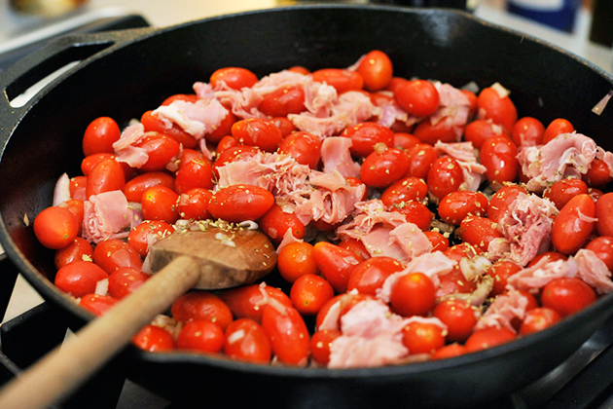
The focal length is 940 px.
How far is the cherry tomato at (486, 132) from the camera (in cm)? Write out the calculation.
Edge pixels: (465, 141), (499, 125)
Physical span ≈ 2.0 cm
Span in pixels = sqrt((499 - 465)^2 + (141 - 125)^2) = 38 px
Depth = focal length * physical span / span in pixels = 940 * 2.0 / 38 = 49.5 cm
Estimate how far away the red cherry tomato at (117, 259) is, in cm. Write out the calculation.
Edge pixels: (93, 257), (140, 257)
Physical span ≈ 2.2 cm
Span in pixels = 140 - 93 = 47 px
Depth = focal length * physical span / span in pixels = 940 * 2.2 / 47 = 44.0 cm
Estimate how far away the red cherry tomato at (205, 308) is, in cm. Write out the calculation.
Edge pixels: (171, 306), (232, 318)
Physical span ≈ 2.7 cm
Span in pixels = sqrt((232 - 171)^2 + (318 - 306)^2) = 62 px
Depth = focal length * physical span / span in pixels = 940 * 2.7 / 62 = 40.9 cm
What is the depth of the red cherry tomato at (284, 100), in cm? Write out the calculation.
Edge pixels: (258, 107), (304, 96)
Physical span ≈ 2.5 cm
Span in pixels = sqrt((304 - 258)^2 + (107 - 96)^2) = 47 px
Depth = focal length * physical span / span in pixels = 940 * 2.5 / 47 = 50.0 cm
